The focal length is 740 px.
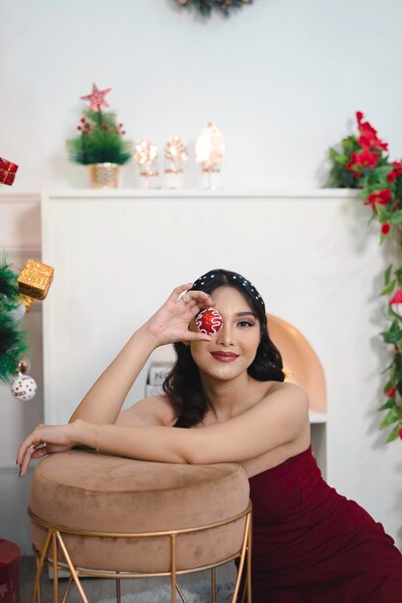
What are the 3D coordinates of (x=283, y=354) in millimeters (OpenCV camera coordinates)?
(336, 217, 3000)

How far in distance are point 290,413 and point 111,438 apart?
429 mm

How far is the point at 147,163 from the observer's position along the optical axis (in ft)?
9.57

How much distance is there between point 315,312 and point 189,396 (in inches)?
41.1

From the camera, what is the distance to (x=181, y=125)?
306cm

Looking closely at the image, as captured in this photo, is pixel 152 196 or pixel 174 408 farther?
pixel 152 196

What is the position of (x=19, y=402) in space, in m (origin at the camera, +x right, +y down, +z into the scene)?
(-0.75, 0.42, 3.07)

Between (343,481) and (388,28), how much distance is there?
6.23 feet

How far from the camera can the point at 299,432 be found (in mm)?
1725

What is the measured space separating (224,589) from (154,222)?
133 cm

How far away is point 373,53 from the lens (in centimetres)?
315

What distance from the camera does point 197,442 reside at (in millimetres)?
1443

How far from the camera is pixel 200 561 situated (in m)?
1.25

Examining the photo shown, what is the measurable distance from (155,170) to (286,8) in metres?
0.88

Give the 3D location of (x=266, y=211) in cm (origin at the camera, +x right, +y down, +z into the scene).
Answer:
(25, -34, 279)

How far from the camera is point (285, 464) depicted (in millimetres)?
1744

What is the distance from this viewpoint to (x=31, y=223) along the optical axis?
3027 mm

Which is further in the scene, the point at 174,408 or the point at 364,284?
the point at 364,284

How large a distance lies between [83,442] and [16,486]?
5.76 ft

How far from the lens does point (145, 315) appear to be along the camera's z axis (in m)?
2.76
